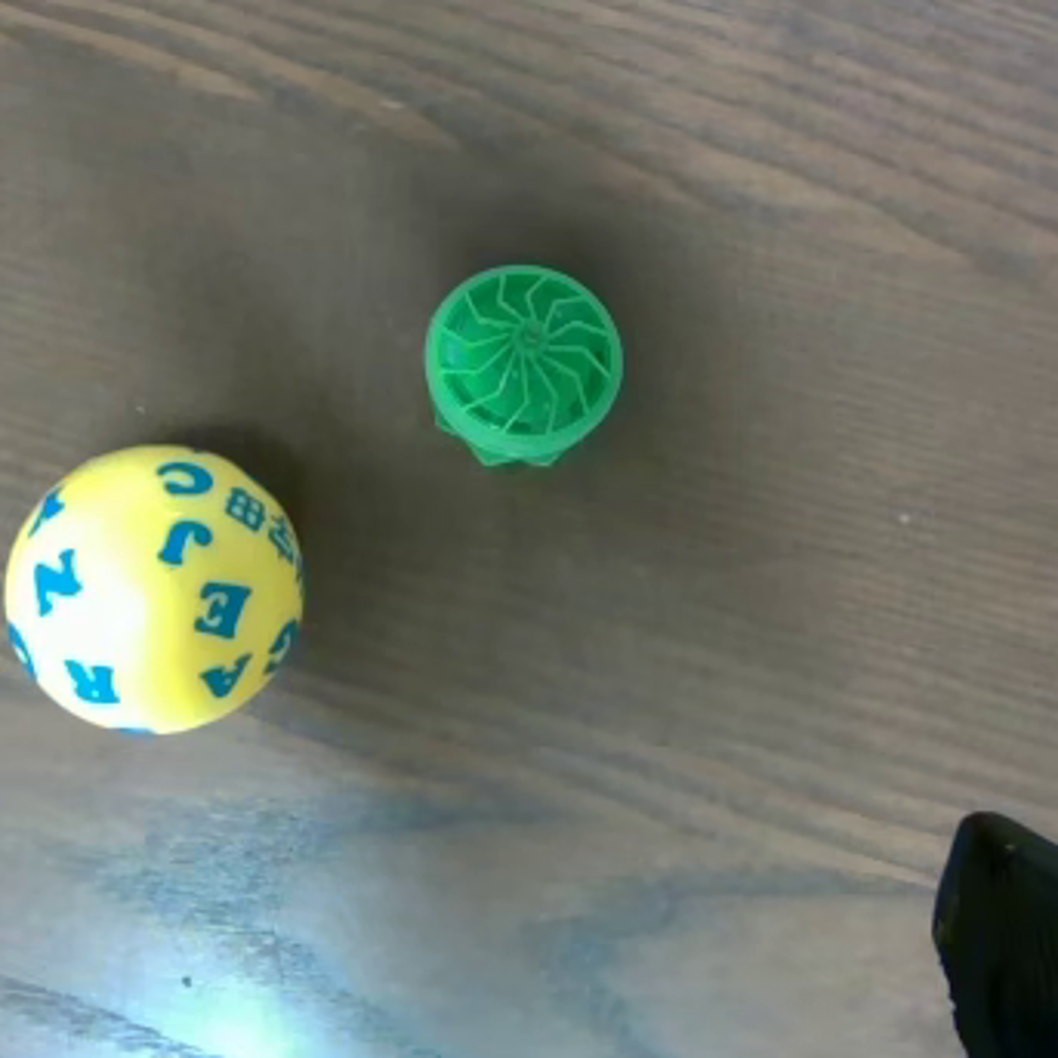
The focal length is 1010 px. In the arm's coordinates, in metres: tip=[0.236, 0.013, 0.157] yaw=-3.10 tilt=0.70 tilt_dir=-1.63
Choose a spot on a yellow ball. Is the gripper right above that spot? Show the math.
Yellow ball: pixel (155, 559)
Going straight down, the gripper lands at: (388, 800)
Offset right in the picture ~ -0.050 m
Offset up in the picture ~ 0.049 m
Picture right, in the arm's axes = (cos(yaw), sin(yaw)) = (cos(-3.10), sin(-3.10)) = (-0.999, -0.042)
Picture up, in the arm's axes = (-sin(yaw), cos(yaw)) = (0.042, -0.999)
Move = offset right * picture right + offset up * picture up = -0.050 * (-0.999, -0.042) + 0.049 * (0.042, -0.999) = (0.052, -0.047) m
New position = tip + move = (0.236, 0.013) + (0.052, -0.047) = (0.288, -0.034) m
Distance to move = sqrt(0.052**2 + (-0.047)**2) = 0.070 m
Lined up (within 0.02 m)? 0.070 >= 0.02, so no
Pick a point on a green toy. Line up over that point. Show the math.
Green toy: pixel (525, 368)
Going straight down, the gripper lands at: (388, 800)
Offset right in the picture ~ 0.032 m
Offset up in the picture ~ 0.108 m
Picture right, in the arm's axes = (cos(yaw), sin(yaw)) = (cos(-3.10), sin(-3.10)) = (-0.999, -0.042)
Picture up, in the arm's axes = (-sin(yaw), cos(yaw)) = (0.042, -0.999)
Move = offset right * picture right + offset up * picture up = 0.032 * (-0.999, -0.042) + 0.108 * (0.042, -0.999) = (-0.027, -0.109) m
New position = tip + move = (0.236, 0.013) + (-0.027, -0.109) = (0.209, -0.096) m
Distance to move = sqrt((-0.027)**2 + (-0.109)**2) = 0.112 m
Lined up already (within 0.02 m)? 0.112 >= 0.02, so no
